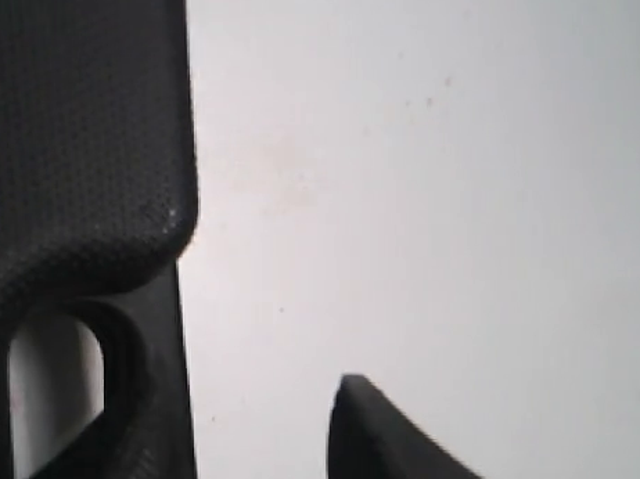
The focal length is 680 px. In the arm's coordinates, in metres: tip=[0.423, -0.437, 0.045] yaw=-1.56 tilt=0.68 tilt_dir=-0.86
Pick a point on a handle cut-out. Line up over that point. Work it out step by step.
Handle cut-out: pixel (50, 392)
Where the gripper would land: (109, 404)
Gap right in the image ≈ -0.018 m
Gap up in the image ≈ 0.005 m
Image right, in the arm's axes = (cos(yaw), sin(yaw)) = (cos(-1.56), sin(-1.56)) = (0.011, -1.000)
Image up, in the arm's axes = (-sin(yaw), cos(yaw)) = (1.000, 0.011)
Move = gap right × image right + gap up × image up = -0.018 × (0.011, -1.000) + 0.005 × (1.000, 0.011) = (0.005, 0.018) m
Goal = tip + move = (0.423, -0.437) + (0.005, 0.018) = (0.428, -0.419) m
Distance to move = √(0.005² + 0.018²) = 0.019 m
Already lined up (within 0.02 m)? 0.019 < 0.02, so yes
